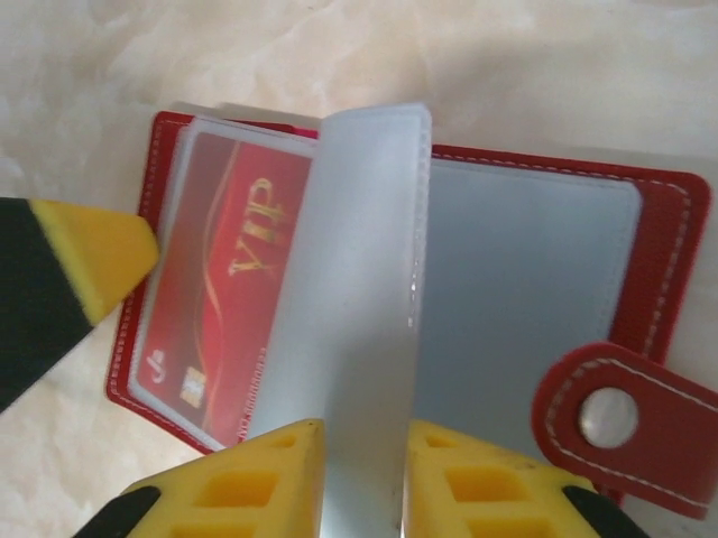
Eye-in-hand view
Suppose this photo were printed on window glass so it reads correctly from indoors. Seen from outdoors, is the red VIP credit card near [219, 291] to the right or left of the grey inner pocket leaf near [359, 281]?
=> right
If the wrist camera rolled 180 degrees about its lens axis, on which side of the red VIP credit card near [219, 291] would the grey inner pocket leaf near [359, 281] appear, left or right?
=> left
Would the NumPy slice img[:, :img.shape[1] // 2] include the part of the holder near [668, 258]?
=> no
